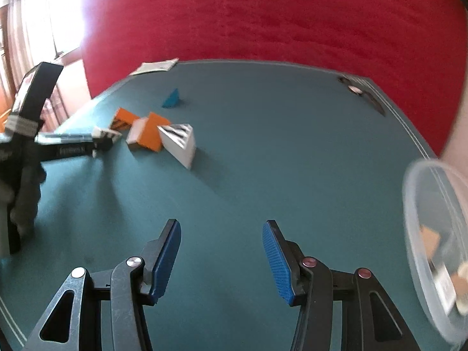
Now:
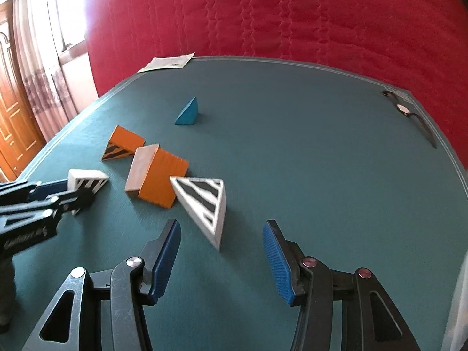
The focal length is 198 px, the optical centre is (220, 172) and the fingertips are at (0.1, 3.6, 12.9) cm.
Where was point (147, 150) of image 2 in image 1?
[142, 120]
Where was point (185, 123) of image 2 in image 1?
[169, 106]
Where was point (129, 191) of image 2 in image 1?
[130, 144]
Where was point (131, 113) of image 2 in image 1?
[127, 103]
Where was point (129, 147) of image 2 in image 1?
[128, 120]
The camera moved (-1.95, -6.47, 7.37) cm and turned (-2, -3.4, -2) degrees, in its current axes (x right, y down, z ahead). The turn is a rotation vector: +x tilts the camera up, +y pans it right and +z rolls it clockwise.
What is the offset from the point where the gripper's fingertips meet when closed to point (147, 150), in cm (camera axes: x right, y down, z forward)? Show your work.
Match in image 1: (142, 120)
Lens distortion: too large to triangulate
Depth ≈ 19.3 cm
Right of the camera ≈ -7.5 cm
Down from the camera ≈ -2.3 cm
From the fingertips = (right, down, depth) - fingertips = (-7.5, -2.3, 19.3) - (0.1, 3.6, 12.9) = (-7.6, -5.9, 6.4) cm
Would closing now pinch that exact spot? no
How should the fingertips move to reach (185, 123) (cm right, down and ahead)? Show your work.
Match in image 1: (169, 106)
Lens distortion: too large to triangulate
Depth ≈ 24.5 cm
Right of the camera ≈ -4.5 cm
Down from the camera ≈ -6.2 cm
From the fingertips = (right, down, depth) - fingertips = (-4.5, -6.2, 24.5) - (0.1, 3.6, 12.9) = (-4.6, -9.8, 11.6) cm
Would closing now pinch that exact spot? no
